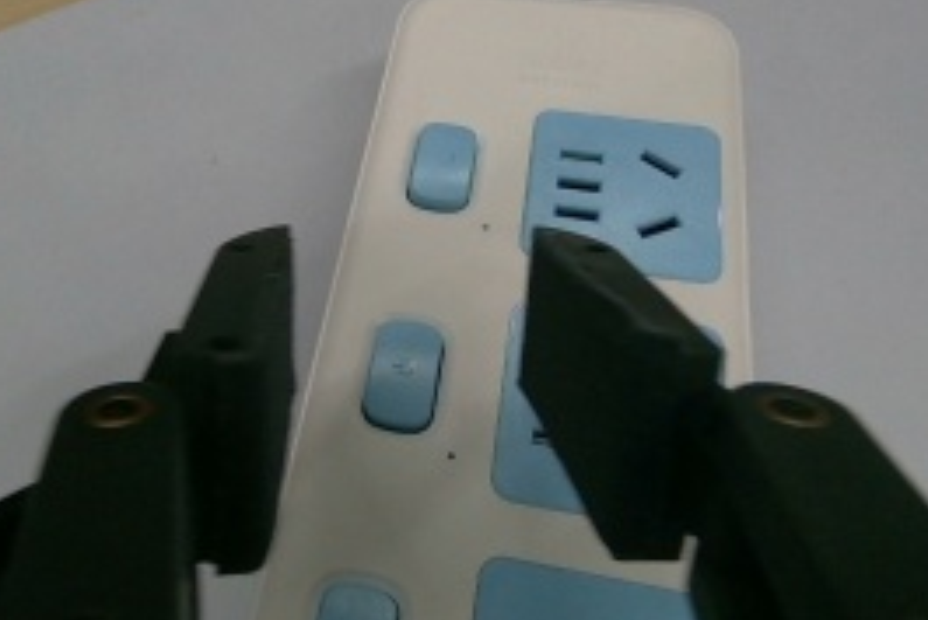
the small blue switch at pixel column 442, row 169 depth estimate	5.6in
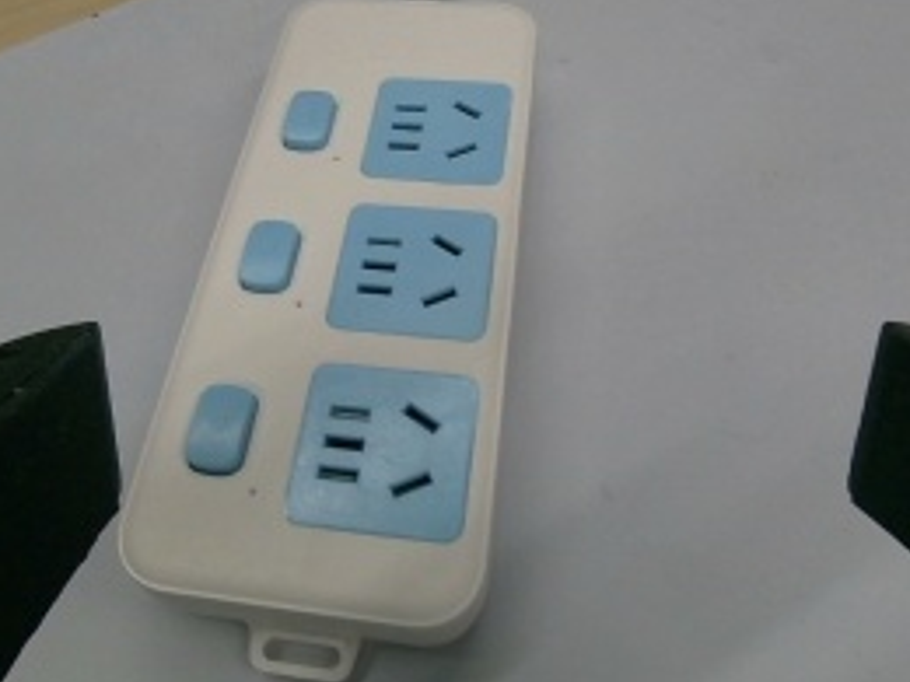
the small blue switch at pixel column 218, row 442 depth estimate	5.9in
